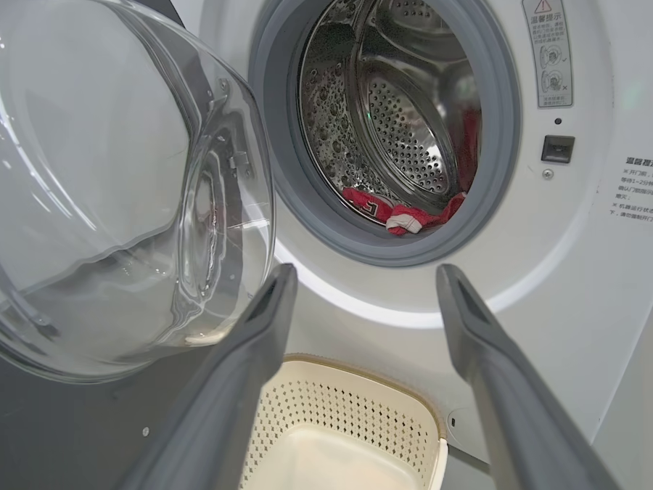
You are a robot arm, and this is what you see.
1. Find the real distance, not the image one, between point column 335, row 195 and point column 282, row 396.
A. 31 cm B. 167 cm C. 95 cm D. 54 cm
A.
2. Find the real distance, not the image one, between point column 548, row 54 and point column 311, row 452.
A. 310 cm B. 175 cm C. 56 cm D. 99 cm
C.
3. Find the real distance, not the image one, between point column 475, row 27 and point column 509, row 109.
A. 7 cm B. 10 cm
A.
4. Tell me the distance from the camera to point column 548, row 54.
A. 23 cm B. 6 cm C. 12 cm
A.
5. camera to point column 334, row 355 distance pls
A. 55 cm B. 90 cm
A.
